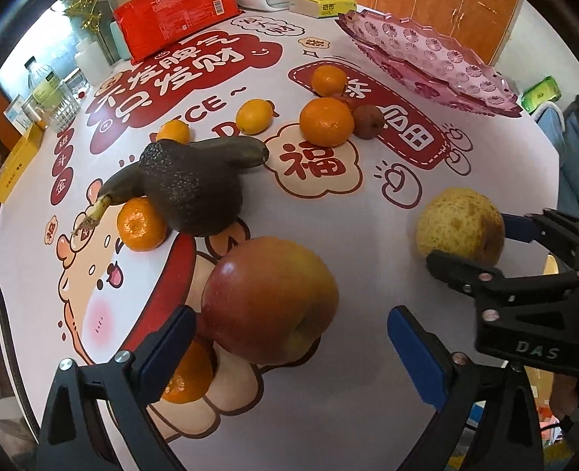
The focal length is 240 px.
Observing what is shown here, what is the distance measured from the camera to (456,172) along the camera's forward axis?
7.33 inches

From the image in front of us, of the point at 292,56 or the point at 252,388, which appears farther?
the point at 292,56

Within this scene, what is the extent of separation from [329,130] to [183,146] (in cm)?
10.9

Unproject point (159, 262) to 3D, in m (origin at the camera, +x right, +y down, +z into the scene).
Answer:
(-0.099, 0.020, 0.159)

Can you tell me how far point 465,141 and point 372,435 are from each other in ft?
1.012

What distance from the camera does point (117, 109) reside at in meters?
0.241

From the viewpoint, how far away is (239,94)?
8.91 inches

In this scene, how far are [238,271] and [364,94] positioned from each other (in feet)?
0.800

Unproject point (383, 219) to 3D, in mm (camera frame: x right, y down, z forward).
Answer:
(72, -12, 168)

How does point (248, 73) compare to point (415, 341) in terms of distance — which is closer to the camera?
point (415, 341)

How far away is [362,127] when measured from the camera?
18.2 cm

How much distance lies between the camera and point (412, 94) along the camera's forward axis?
0.231 meters

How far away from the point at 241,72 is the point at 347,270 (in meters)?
0.272

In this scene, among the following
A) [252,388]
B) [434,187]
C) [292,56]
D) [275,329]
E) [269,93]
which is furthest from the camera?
[292,56]

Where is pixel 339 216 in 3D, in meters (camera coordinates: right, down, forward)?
(0.037, -0.014, 0.169)

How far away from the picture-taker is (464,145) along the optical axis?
0.201 m

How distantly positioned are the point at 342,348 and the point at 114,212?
0.224m

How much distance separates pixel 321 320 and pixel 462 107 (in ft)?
0.826

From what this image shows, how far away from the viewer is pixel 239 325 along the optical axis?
0.093 metres

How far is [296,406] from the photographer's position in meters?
0.123

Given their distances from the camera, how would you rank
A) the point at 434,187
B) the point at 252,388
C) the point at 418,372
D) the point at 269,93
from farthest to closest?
the point at 269,93, the point at 434,187, the point at 252,388, the point at 418,372

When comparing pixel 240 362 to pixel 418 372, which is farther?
pixel 240 362

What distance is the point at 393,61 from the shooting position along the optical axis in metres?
0.159
